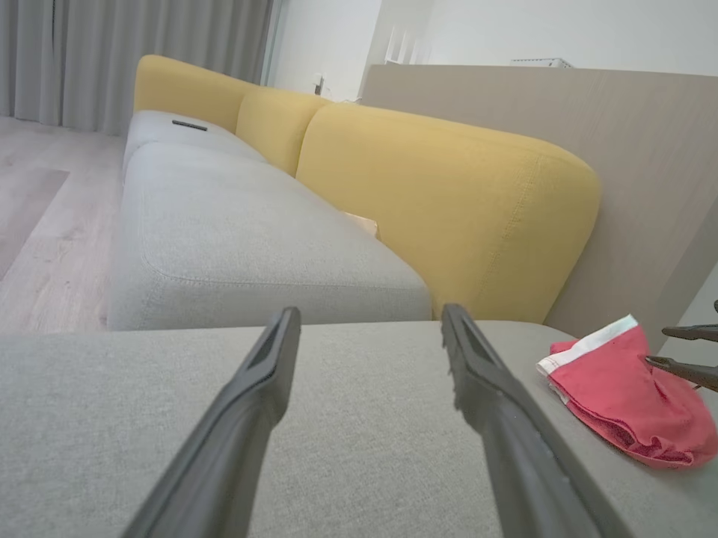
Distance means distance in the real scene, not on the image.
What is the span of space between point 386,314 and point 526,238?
31.5cm

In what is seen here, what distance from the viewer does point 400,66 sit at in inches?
61.46

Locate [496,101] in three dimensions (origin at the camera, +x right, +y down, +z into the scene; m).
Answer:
(0.421, -0.515, 1.122)

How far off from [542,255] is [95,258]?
1260 millimetres

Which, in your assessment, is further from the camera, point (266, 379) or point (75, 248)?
point (75, 248)

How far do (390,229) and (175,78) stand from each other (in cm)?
216.1

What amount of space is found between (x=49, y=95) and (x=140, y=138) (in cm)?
209.8

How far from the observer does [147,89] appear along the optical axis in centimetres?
234.0

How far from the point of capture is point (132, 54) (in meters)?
2.889

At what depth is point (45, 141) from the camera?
228.8 centimetres

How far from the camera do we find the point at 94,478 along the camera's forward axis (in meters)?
0.184

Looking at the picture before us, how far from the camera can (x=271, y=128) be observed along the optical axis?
186.0cm

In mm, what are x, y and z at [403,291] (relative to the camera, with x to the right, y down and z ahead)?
(88, 45, 719)

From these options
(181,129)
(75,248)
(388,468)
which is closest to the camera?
(388,468)

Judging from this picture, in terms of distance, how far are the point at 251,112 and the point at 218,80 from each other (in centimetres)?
46.8

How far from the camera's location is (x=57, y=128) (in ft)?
8.853

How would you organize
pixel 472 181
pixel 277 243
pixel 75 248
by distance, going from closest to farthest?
pixel 277 243 → pixel 472 181 → pixel 75 248

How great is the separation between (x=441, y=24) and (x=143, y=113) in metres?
1.683

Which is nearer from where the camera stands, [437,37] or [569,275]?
[569,275]

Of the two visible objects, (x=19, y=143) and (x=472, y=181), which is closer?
(x=472, y=181)

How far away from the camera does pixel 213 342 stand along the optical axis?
33.4 cm

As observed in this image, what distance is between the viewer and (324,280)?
627 millimetres

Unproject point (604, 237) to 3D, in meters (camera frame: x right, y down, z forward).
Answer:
(0.566, -0.074, 0.821)
